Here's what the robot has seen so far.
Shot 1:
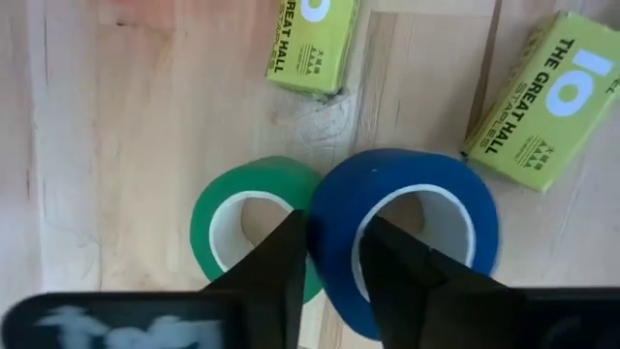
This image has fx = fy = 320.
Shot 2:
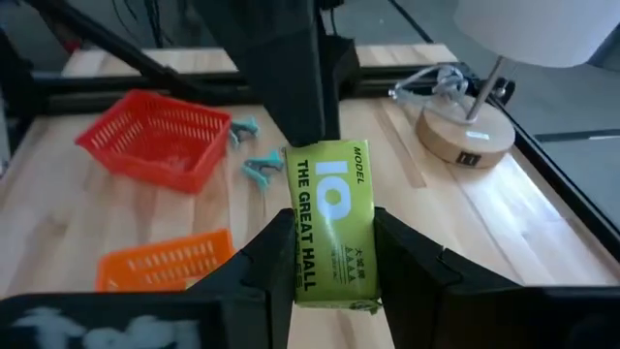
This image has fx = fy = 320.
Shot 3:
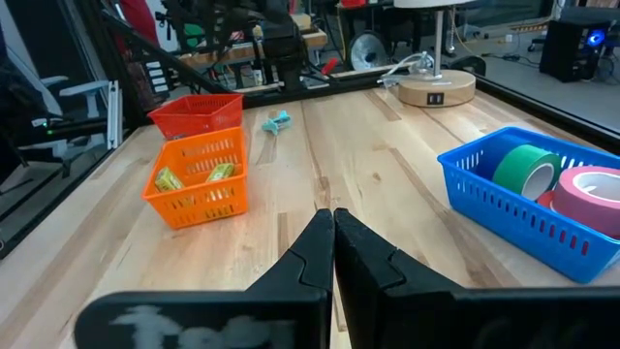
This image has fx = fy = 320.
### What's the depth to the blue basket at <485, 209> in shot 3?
About 28.3 centimeters.

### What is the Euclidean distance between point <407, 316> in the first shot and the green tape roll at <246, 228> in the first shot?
Looks like 9.7 centimeters.

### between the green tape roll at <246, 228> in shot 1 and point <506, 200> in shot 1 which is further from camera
Probably the green tape roll at <246, 228> in shot 1.

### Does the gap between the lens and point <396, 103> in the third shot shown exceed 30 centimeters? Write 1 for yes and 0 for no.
1

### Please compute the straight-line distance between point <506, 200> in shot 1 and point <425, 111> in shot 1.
I get 4.6 centimeters.

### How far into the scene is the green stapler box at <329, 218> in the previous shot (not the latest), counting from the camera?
9.9 centimeters from the camera.

